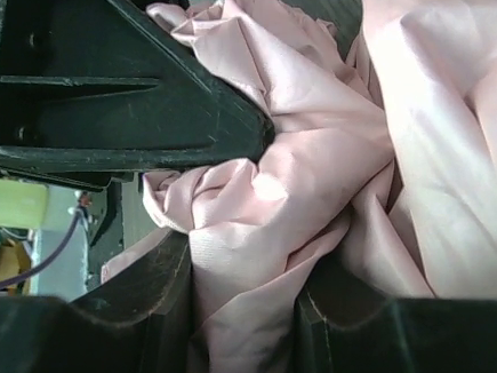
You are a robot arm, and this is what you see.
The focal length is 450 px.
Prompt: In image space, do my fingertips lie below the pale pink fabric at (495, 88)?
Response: Yes.

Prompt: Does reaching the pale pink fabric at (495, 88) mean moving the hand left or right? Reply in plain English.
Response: Should be right.

